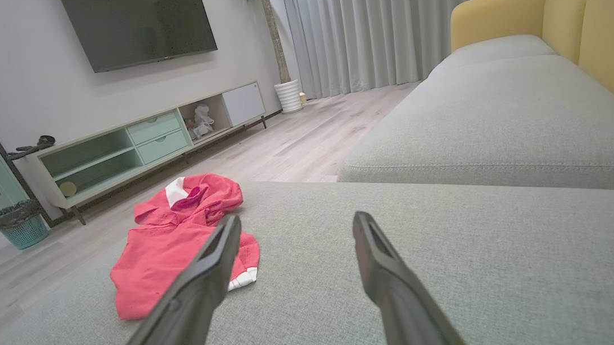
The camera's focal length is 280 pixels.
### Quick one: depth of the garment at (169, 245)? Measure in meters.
0.345 meters

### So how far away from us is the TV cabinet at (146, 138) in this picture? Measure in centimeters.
199.2 centimeters

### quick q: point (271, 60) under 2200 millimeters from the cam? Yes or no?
No

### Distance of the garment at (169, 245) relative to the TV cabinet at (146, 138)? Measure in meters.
1.952 meters

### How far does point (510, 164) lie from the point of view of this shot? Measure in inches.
18.6 inches

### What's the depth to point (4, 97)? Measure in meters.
1.591 meters

